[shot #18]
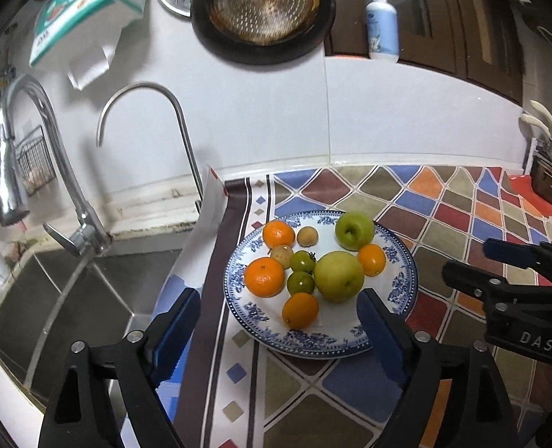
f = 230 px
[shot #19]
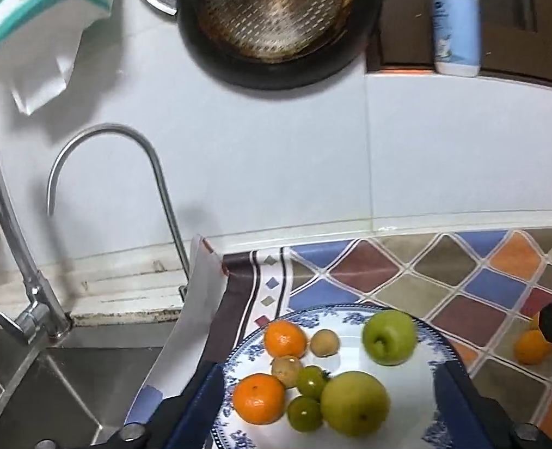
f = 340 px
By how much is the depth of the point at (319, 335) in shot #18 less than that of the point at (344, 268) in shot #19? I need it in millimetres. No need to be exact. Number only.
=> 235
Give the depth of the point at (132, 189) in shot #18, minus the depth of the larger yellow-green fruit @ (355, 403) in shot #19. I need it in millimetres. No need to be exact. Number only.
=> 219
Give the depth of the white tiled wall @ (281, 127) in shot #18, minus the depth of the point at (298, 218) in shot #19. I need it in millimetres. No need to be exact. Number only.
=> -66
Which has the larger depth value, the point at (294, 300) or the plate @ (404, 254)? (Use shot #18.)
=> plate @ (404, 254)
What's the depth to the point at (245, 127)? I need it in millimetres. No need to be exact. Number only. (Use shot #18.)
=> 367
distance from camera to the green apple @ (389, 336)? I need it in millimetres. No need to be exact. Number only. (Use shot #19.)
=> 251
